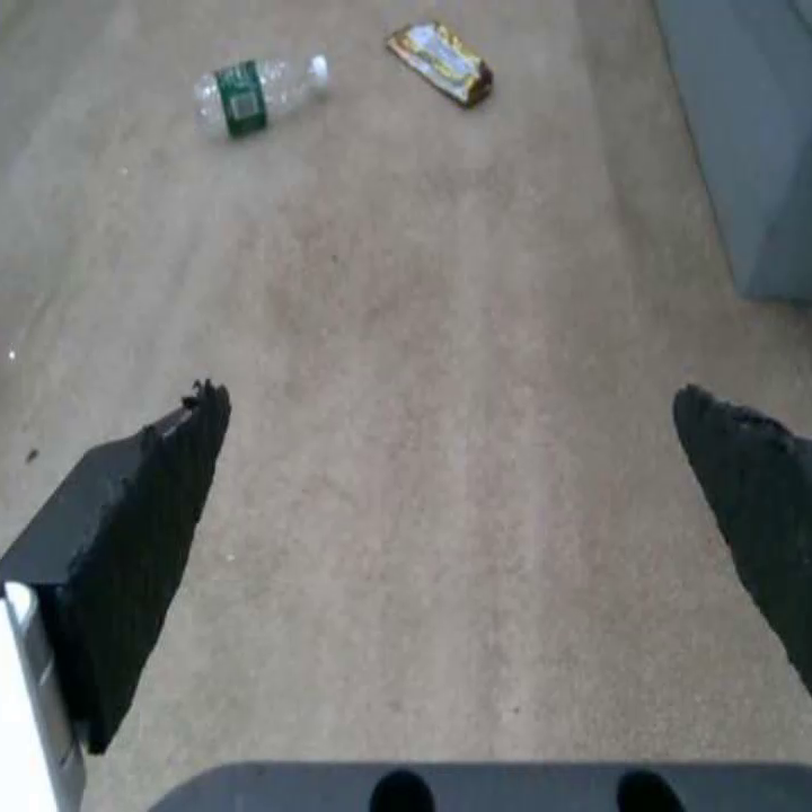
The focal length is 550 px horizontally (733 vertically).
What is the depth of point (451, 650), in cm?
39.2
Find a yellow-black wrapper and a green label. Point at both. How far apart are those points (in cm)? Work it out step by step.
Yellow-black wrapper: at (440, 61), depth ≈ 76.1 cm
Green label: at (256, 91), depth ≈ 69.5 cm
Offset across the image ≈ 24.5 cm
Depth offset = 76.1 − 69.5 = 6.6 cm
Straight-line distance = √(offset across the image² + depth offset²) = √(24.5² + 6.6²) = 25.4 cm
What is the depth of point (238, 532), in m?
0.450
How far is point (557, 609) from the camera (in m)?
0.400
